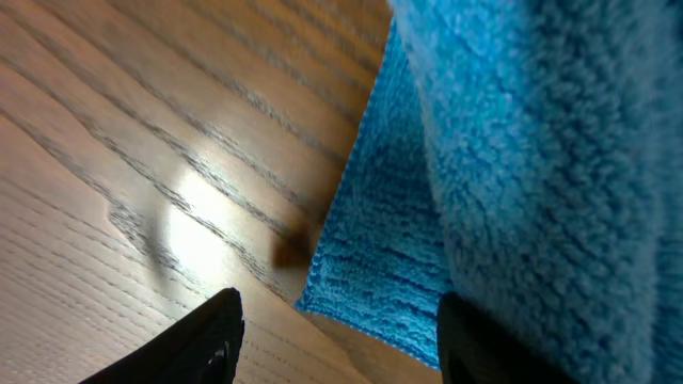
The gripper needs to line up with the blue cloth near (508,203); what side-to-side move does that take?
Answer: My estimate is 40 mm right.
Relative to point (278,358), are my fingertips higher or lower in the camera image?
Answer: The fingertips are higher in the camera image.
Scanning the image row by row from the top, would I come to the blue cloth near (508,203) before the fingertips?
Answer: Yes.
